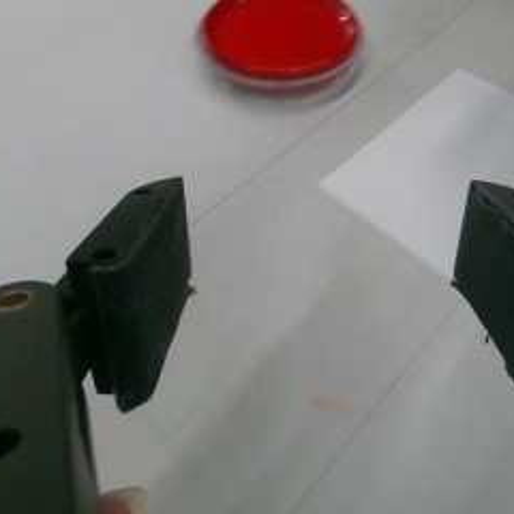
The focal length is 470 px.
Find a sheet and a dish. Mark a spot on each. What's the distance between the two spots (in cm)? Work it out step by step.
Sheet: pixel (450, 159), depth: about 19.7 cm
Dish: pixel (283, 39), depth: about 22.1 cm
Difference across the image: about 9.5 cm
Depth difference = 22.1 - 19.7 = 2.4 cm
Straight-line distance = sqrt(difference across the image^2 + depth difference^2) = sqrt(9.5^2 + 2.4^2) = 9.8 cm
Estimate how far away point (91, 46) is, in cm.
23.7
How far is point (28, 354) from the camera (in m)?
0.062
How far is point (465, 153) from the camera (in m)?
0.199
